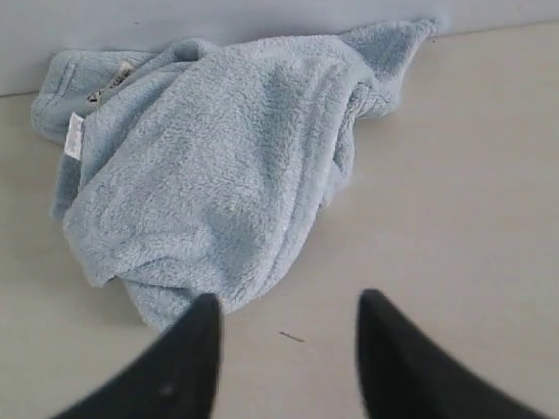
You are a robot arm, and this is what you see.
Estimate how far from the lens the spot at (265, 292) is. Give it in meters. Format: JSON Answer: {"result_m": 0.344}
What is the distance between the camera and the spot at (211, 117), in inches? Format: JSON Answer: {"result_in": 13.2}
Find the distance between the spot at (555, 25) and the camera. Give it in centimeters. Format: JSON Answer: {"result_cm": 37.8}
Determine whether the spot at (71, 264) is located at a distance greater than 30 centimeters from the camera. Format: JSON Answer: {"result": true}
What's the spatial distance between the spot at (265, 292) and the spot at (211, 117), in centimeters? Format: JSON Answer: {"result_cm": 12.4}
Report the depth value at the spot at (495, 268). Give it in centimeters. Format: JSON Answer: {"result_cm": 32.0}
